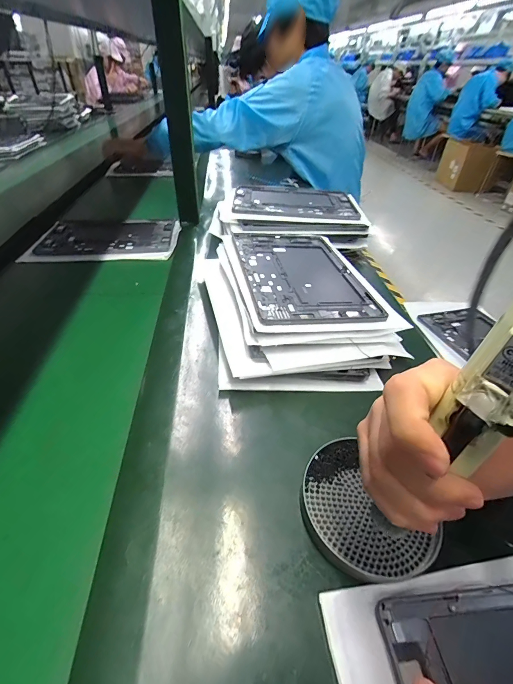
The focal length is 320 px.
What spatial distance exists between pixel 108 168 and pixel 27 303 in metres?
0.603

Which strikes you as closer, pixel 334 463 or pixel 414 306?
pixel 334 463

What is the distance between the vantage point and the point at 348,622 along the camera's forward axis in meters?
0.222

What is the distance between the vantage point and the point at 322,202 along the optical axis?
0.691 meters

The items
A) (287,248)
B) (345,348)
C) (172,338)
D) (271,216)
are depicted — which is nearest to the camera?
(345,348)

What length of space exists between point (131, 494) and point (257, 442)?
0.407ft

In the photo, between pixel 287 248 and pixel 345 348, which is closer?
pixel 345 348

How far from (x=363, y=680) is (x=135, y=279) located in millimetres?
556

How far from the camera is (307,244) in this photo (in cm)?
56.8

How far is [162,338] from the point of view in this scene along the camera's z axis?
0.440 meters

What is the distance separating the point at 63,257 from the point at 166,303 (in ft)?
0.864

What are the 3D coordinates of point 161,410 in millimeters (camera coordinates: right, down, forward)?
(-102, 74, 347)

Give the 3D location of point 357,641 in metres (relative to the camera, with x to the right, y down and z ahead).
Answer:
(0.067, 0.200, 0.216)

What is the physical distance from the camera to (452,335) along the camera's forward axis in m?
0.722

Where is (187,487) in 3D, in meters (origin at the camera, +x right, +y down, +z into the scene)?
(-0.061, 0.128, 0.286)

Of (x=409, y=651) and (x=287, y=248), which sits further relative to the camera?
(x=287, y=248)

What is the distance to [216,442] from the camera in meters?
0.323

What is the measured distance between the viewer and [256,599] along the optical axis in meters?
0.234

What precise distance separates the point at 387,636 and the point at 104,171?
3.959ft

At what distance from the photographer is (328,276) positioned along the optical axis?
0.490 m

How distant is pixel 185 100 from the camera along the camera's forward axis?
0.565m

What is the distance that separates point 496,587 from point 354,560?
0.106m

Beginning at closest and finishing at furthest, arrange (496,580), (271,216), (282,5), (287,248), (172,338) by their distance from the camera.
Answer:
(496,580) → (172,338) → (287,248) → (271,216) → (282,5)
